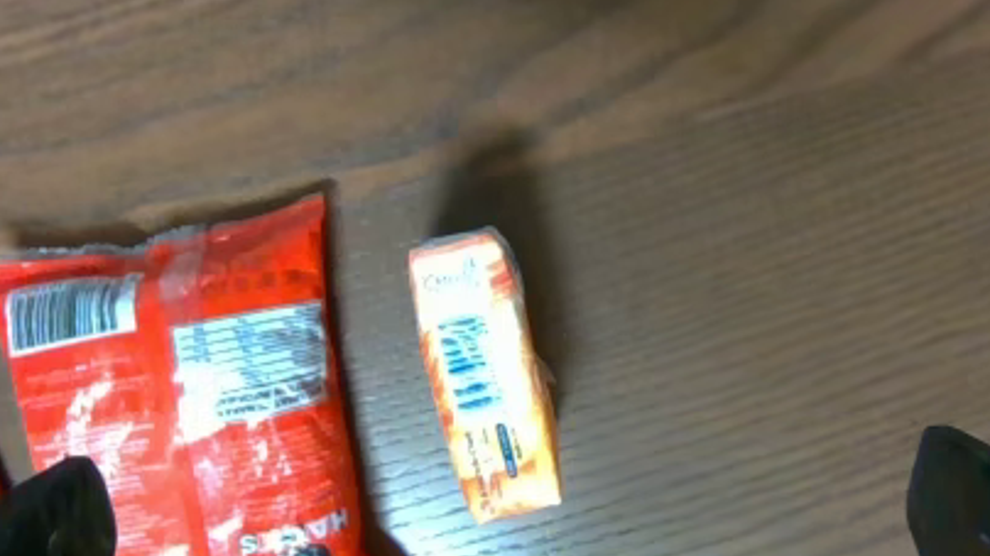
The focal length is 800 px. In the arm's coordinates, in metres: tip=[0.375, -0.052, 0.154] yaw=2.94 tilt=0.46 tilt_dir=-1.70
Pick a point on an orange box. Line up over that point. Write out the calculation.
Orange box: at (479, 351)
Going straight down, the gripper lands at: (507, 369)
Offset right in the image ≈ -0.008 m
Offset up in the image ≈ 0.004 m
Image right, in the arm's axes = (cos(yaw), sin(yaw)) = (cos(2.94), sin(2.94)) = (-0.980, 0.200)
Image up, in the arm's axes = (-sin(yaw), cos(yaw)) = (-0.200, -0.980)
Move = offset right · image right + offset up · image up = -0.008 · (-0.980, 0.200) + 0.004 · (-0.200, -0.980) = (0.007, -0.006) m
Target = tip + move = (0.375, -0.052) + (0.007, -0.006) = (0.382, -0.058) m
Distance to move = √(0.007² + (-0.006)²) = 0.009 m
Lined up before the move (within 0.02 m)? 0.009 < 0.02, so yes
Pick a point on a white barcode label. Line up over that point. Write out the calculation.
White barcode label: at (64, 312)
Going straight down, the gripper lands at: (507, 369)
Offset right in the image ≈ -0.132 m
Offset up in the image ≈ 0.012 m
Image right, in the arm's axes = (cos(yaw), sin(yaw)) = (cos(2.94), sin(2.94)) = (-0.980, 0.200)
Image up, in the arm's axes = (-sin(yaw), cos(yaw)) = (-0.200, -0.980)
Move = offset right · image right + offset up · image up = -0.132 · (-0.980, 0.200) + 0.012 · (-0.200, -0.980) = (0.127, -0.038) m
Target = tip + move = (0.375, -0.052) + (0.127, -0.038) = (0.502, -0.090) m
Distance to move = √(0.127² + (-0.038)²) = 0.133 m
Lined up before the move (within 0.02 m)? 0.133 ≥ 0.02, so no
